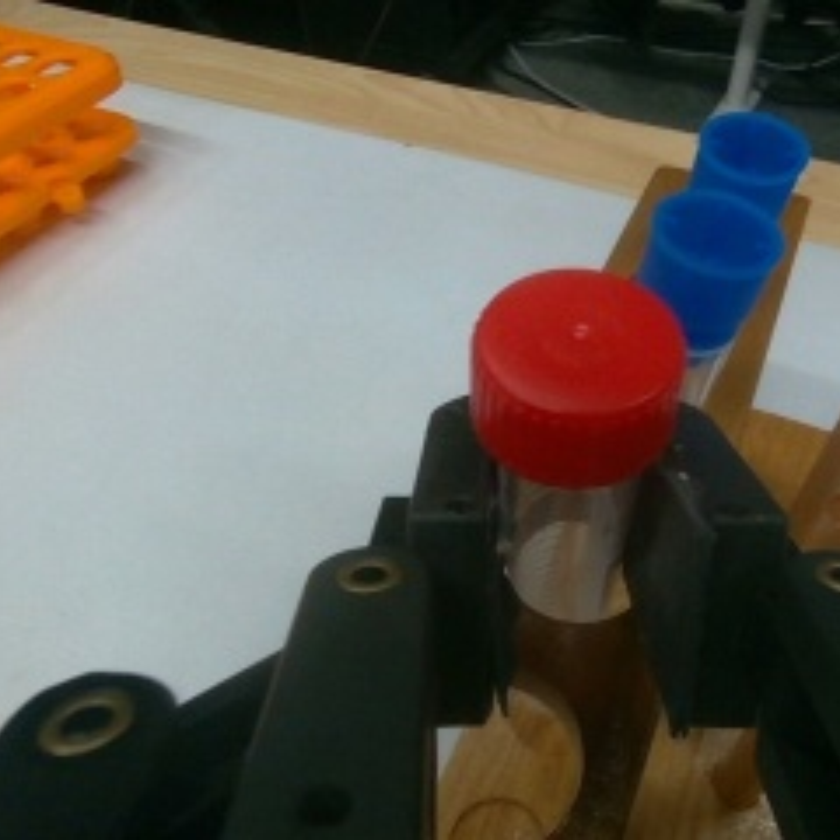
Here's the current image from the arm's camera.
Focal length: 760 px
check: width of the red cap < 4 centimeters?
yes
